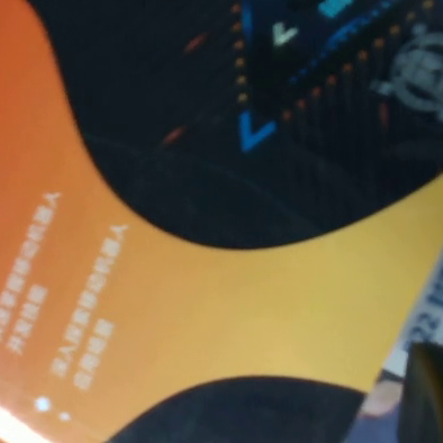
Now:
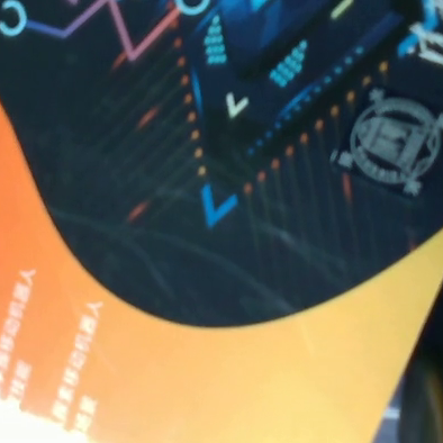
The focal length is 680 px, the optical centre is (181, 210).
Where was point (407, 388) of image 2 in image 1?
on the gripper
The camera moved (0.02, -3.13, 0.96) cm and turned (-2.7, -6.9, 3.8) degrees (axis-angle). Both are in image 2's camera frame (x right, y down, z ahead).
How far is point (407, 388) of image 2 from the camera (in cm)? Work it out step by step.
Match in image 1: it moves with the camera, so can't triangulate
Estimated depth ≈ 11.7 cm
